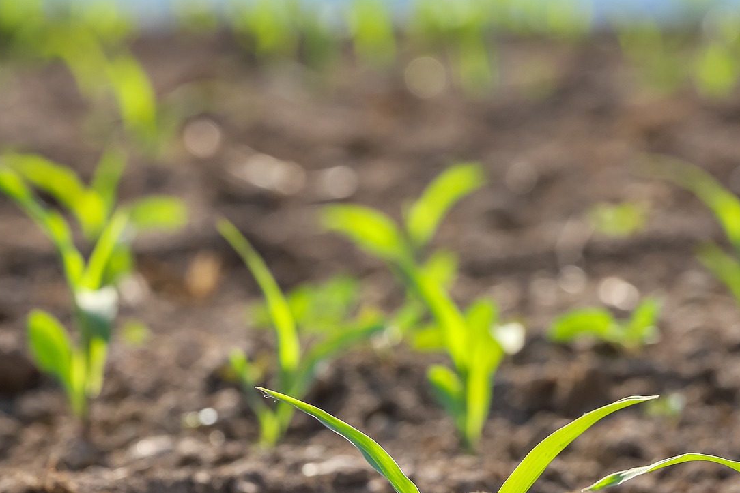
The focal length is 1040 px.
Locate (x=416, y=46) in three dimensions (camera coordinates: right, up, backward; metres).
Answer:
(0.29, 1.21, -6.34)

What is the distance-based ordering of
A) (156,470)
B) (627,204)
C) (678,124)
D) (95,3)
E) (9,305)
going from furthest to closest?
(95,3), (678,124), (627,204), (9,305), (156,470)

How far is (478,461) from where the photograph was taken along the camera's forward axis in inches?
70.7

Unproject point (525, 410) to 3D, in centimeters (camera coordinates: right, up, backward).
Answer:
(31, -33, -205)

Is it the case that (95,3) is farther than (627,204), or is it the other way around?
(95,3)

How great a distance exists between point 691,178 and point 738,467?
2.60 meters

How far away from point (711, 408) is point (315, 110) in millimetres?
3100

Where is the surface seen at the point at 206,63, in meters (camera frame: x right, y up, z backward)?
(-0.88, 1.00, -5.85)

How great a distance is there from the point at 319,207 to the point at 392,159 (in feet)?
1.82

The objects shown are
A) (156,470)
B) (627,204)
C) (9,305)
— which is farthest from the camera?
(627,204)

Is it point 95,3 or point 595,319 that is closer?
point 595,319

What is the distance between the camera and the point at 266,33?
5692 mm

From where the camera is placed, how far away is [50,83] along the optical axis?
17.8 feet

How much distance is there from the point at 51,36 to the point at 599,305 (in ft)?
14.8

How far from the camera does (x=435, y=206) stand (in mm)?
2632

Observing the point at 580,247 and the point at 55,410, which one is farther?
the point at 580,247

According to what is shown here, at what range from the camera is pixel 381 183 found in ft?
12.2

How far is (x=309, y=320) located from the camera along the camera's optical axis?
213 cm

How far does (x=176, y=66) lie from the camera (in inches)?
231

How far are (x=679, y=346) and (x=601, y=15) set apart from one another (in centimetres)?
495

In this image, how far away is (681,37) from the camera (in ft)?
20.0

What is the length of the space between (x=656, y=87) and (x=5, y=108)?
116 inches

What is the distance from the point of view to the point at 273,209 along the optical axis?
3565 millimetres
